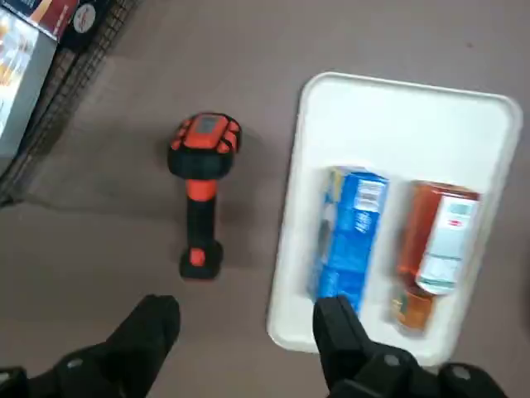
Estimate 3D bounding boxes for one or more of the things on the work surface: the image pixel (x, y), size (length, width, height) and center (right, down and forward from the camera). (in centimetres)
- orange black barcode scanner: [204, 148], [18.4, 6.7, 9.4], [-6.7, -0.5, 37.2] cm

